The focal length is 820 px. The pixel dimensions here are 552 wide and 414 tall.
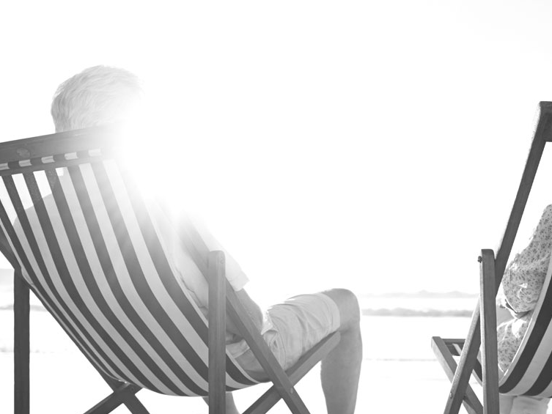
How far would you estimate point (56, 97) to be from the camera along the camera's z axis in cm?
254

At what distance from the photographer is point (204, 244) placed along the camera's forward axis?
230cm

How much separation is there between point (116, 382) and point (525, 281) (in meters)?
1.44

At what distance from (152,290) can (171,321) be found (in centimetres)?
12

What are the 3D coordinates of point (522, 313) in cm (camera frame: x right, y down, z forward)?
(79, 35, 271)

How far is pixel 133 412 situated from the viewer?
2.96m

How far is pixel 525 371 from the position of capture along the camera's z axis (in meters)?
2.31

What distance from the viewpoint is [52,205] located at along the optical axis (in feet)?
7.67

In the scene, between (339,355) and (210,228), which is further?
(339,355)

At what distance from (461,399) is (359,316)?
2.14 ft

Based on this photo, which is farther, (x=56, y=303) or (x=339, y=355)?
(x=339, y=355)

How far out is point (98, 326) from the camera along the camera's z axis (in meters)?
2.49

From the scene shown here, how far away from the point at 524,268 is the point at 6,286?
72.2 feet

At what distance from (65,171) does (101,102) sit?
31 centimetres

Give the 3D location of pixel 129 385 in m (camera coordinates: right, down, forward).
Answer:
(-0.52, 0.63, 2.88)

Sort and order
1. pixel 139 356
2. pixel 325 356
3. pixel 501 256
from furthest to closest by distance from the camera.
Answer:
pixel 325 356 > pixel 139 356 > pixel 501 256

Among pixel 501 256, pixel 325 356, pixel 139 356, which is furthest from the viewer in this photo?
pixel 325 356

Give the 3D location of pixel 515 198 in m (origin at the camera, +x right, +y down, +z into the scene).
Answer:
(0.57, -0.02, 1.98)

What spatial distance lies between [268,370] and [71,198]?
0.79 meters

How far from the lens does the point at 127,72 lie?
2547 mm

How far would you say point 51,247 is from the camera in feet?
7.77

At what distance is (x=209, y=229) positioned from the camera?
7.77 ft
